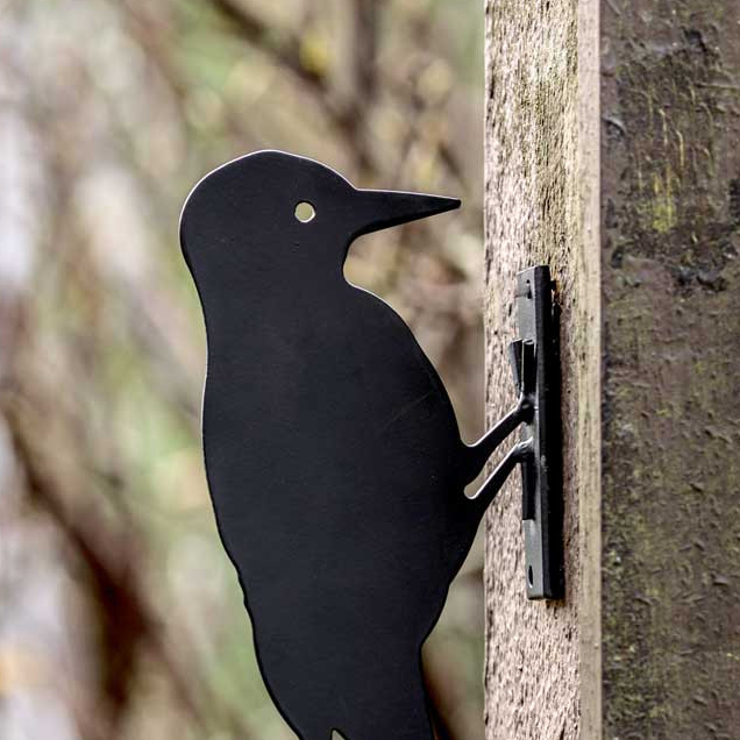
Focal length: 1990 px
Input: What's the z-distance of the metal mounting bracket from the camera? I need it in centimeters.
Output: 56 cm
Input: I want to know how far the woodpecker figurine is from the camera. I need it in centimeters.
Output: 56 cm
Input: Please tell me the depth of the spot at [739, 134] as seen from the camera. I need it in centimeters.
Output: 52 cm
